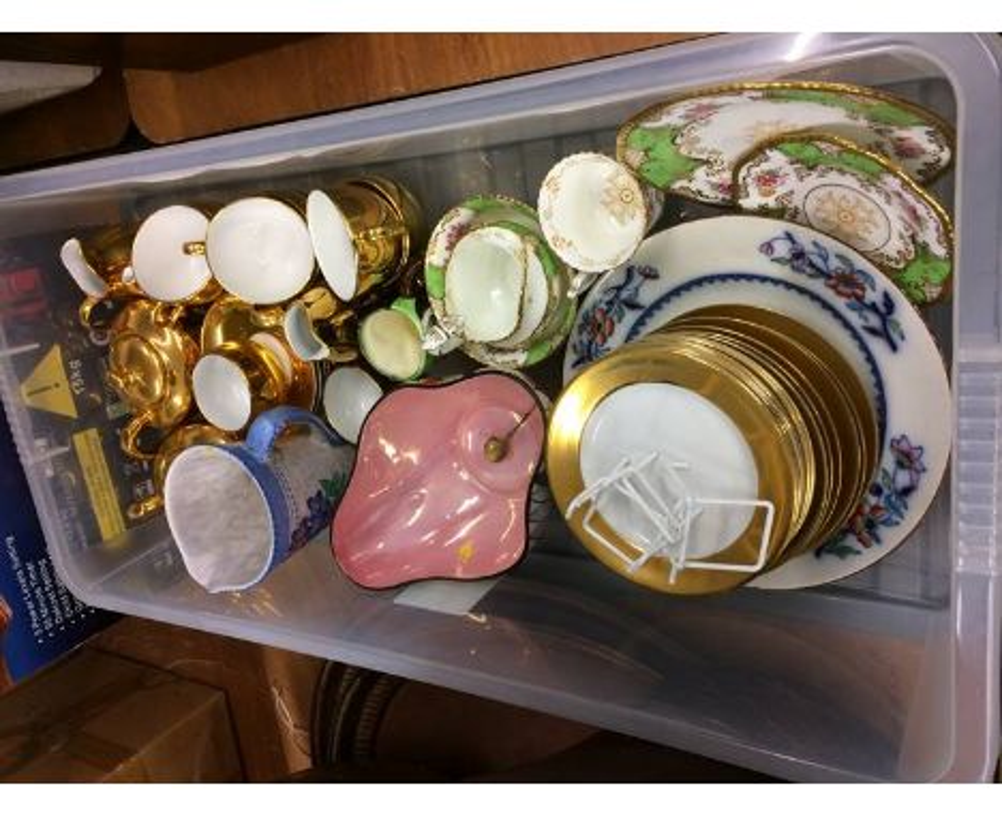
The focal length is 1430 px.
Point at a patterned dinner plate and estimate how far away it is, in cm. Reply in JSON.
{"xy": [833, 315], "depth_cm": 95.4}
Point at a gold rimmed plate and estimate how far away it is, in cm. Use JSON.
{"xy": [767, 112], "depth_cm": 91.2}
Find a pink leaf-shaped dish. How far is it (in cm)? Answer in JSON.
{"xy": [442, 482], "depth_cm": 111.8}
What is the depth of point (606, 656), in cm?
105.0
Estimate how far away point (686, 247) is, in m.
1.000
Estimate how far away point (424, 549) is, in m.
1.112
